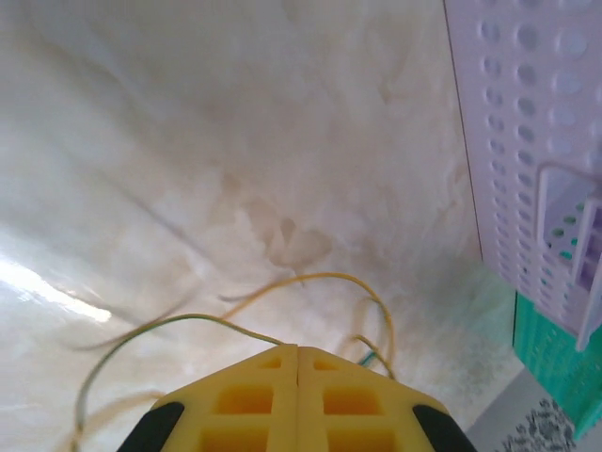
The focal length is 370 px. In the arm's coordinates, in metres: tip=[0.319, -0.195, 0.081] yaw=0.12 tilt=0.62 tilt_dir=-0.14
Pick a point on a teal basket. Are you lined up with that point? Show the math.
Teal basket: at (569, 374)
Spot straight below the gripper: (197, 236)
Gap right in the image ≈ 0.301 m
Gap up in the image ≈ -0.229 m
Image right, in the arm's axes = (cos(yaw), sin(yaw)) = (cos(0.12), sin(0.12)) = (0.993, 0.120)
Image up, in the arm's axes = (-sin(yaw), cos(yaw)) = (-0.120, 0.993)
Move = gap right × image right + gap up × image up = 0.301 × (0.993, 0.120) + (-0.229) × (-0.120, 0.993) = (0.326, -0.191) m
New position = tip + move = (0.319, -0.195) + (0.326, -0.191) = (0.645, -0.386) m
Length of the move = √(0.326² + (-0.191)²) = 0.378 m
Lined up (within 0.02 m)? 0.378 ≥ 0.02, so no
